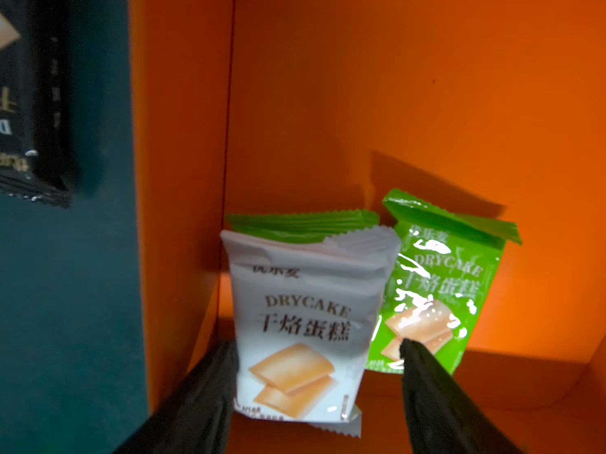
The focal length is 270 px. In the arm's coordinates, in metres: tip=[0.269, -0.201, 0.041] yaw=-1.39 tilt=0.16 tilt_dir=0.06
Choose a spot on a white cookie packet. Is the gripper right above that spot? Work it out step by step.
White cookie packet: at (305, 326)
Going straight down, the gripper lands at: (320, 359)
Gap right in the image ≈ -0.004 m
Gap up in the image ≈ 0.016 m
Image right, in the arm's axes = (cos(yaw), sin(yaw)) = (cos(-1.39), sin(-1.39)) = (0.180, -0.984)
Image up, in the arm's axes = (-sin(yaw), cos(yaw)) = (0.984, 0.180)
Move = gap right * image right + gap up * image up = -0.004 * (0.180, -0.984) + 0.016 * (0.984, 0.180) = (0.015, 0.007) m
Target = tip + move = (0.269, -0.201) + (0.015, 0.007) = (0.284, -0.194) m
Distance to move = sqrt(0.015^2 + 0.007^2) = 0.017 m
Lined up (within 0.02 m)? 0.017 < 0.02, so yes
